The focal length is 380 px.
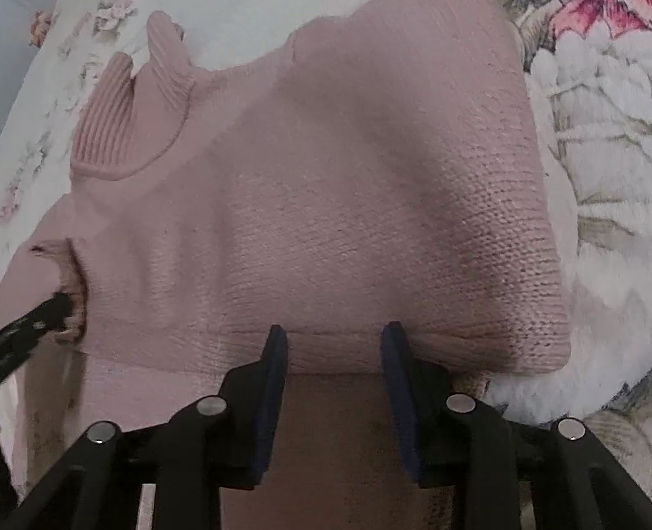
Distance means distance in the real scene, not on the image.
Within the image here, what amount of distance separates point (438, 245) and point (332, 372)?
5.7cm

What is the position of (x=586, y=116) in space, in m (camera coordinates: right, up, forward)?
(0.086, 0.047, 0.094)

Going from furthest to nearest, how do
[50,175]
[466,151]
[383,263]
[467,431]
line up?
1. [50,175]
2. [383,263]
3. [466,151]
4. [467,431]

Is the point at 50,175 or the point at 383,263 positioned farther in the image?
the point at 50,175

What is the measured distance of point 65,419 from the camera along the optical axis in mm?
233

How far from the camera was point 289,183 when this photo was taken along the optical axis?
0.511 feet

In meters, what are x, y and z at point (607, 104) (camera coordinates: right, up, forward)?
(0.094, 0.052, 0.090)

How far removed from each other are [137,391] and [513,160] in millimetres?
214

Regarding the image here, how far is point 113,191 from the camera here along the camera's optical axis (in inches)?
10.85

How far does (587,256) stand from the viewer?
0.087m

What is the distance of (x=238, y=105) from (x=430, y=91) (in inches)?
5.12

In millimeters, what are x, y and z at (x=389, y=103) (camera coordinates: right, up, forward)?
(22, 55, 118)

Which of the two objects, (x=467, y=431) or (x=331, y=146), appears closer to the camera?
(x=467, y=431)

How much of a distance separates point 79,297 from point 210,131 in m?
0.165

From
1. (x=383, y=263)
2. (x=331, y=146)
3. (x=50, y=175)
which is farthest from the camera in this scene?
(x=50, y=175)

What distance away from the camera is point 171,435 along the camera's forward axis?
0.070 metres

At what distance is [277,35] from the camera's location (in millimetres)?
208

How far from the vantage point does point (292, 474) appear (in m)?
0.123

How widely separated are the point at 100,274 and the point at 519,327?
0.273 m

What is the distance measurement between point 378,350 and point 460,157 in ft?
0.211

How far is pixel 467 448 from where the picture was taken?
6.7cm

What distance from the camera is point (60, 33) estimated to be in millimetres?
682

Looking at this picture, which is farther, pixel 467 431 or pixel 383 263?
pixel 383 263
